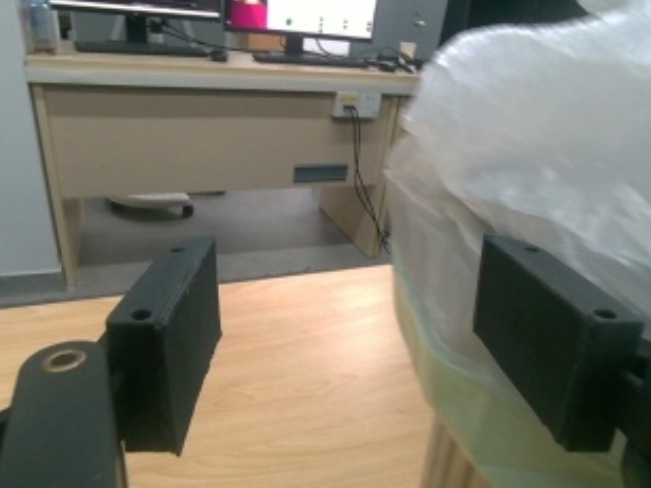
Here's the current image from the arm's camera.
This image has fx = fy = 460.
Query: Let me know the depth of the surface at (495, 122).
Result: ~12.9 centimetres
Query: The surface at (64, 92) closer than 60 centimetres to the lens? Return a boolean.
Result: false
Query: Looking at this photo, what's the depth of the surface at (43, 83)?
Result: ~116.5 centimetres
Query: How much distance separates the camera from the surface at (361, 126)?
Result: ~157.0 centimetres
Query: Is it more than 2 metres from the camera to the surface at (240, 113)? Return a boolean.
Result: false
